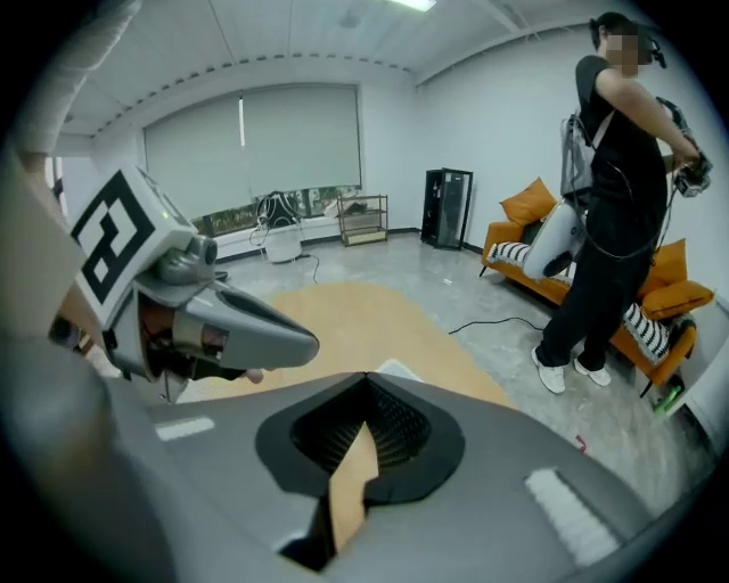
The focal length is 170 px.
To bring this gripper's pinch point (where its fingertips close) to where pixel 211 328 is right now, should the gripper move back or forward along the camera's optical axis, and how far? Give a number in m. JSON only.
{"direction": "back", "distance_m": 0.022}

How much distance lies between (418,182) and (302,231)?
6.915 ft

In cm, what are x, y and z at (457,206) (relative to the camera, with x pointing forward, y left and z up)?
(193.8, -115.4, 105.4)

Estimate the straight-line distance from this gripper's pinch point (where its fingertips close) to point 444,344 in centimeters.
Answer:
27.1

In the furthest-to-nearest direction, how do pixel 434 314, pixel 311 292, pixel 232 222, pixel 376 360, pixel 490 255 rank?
pixel 232 222 > pixel 490 255 > pixel 434 314 > pixel 311 292 > pixel 376 360

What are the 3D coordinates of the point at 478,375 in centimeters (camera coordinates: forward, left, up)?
(25.0, -19.4, -15.0)

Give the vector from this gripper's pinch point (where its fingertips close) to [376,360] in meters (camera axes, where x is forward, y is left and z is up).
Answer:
(0.193, -0.024, -0.077)

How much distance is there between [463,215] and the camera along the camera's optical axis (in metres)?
1.97

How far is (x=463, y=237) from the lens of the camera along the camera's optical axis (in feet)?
6.82

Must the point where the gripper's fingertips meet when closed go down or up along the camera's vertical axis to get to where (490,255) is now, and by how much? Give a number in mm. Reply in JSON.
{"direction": "up", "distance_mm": 329}

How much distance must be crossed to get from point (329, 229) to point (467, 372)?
267.8 cm

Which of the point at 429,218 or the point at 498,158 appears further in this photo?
the point at 429,218

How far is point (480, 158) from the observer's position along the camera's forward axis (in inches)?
61.16

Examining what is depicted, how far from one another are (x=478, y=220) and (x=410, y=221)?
52.29 inches

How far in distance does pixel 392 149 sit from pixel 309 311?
2.97 m

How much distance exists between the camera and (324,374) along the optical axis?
27.9cm

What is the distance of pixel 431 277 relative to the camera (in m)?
1.52

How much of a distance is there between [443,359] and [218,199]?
10.666ft

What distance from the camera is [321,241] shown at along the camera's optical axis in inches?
103.50

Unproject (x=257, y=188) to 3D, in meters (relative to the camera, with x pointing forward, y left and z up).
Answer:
(2.096, 1.624, 1.496)

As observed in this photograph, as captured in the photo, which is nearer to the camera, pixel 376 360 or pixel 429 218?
pixel 376 360

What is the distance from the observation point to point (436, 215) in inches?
86.31

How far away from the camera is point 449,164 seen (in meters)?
1.99

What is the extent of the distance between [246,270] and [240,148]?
5.917ft

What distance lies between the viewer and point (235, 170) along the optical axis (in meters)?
1.83

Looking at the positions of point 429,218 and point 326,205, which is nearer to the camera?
point 429,218

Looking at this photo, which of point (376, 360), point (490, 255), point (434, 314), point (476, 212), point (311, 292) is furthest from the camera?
point (476, 212)
